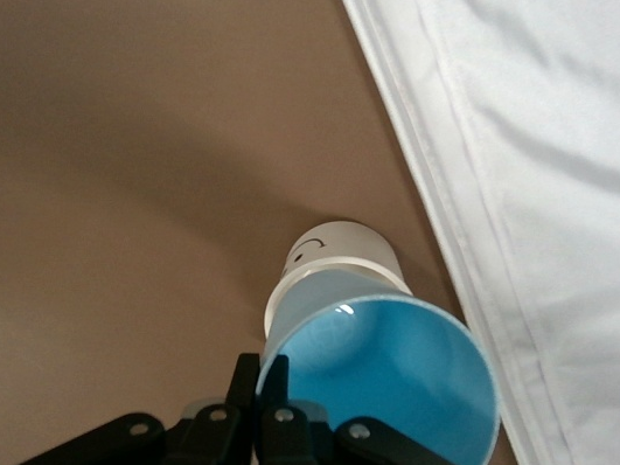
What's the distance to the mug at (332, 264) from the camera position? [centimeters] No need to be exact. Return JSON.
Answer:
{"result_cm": 24}
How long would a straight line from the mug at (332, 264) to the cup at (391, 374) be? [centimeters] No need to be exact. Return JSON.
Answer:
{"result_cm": 6}
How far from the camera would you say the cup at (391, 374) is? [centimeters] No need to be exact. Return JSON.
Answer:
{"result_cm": 22}
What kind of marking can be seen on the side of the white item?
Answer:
Black curved line and dot
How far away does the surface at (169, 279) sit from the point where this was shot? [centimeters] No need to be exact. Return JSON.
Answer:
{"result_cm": 37}
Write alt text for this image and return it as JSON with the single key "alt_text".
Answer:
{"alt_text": "A black robotic gripper holding a blue cup against a white cup, with a brown surface and white cloth around them."}
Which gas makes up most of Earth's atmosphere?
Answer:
Nitrogen
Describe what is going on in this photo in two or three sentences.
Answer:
A black gripper is holding the rim of a blue cup, seen from above. The blue cup overlaps a white cup behind it, over a plain brown surface. White fabric covers the right side of the view.
